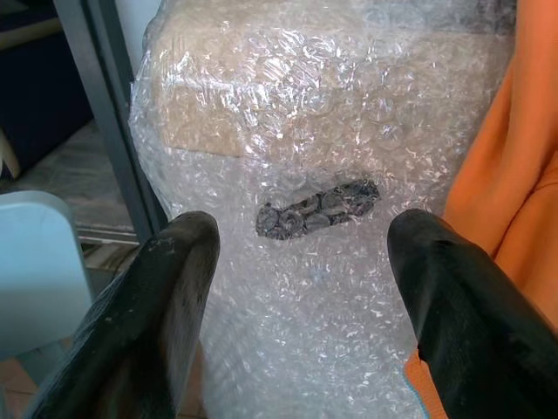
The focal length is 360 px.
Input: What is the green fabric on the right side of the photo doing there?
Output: The fabric on the right is orange, not green, and it hangs in folds beside the wrapped item.
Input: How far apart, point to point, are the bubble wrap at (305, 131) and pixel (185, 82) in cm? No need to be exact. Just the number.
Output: 5
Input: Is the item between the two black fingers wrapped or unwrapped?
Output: wrapped
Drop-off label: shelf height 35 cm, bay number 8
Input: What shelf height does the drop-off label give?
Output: The label gives a shelf height of 35 cm.
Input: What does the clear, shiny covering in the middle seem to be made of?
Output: It seems to be made of clear plastic with air bubbles in it.
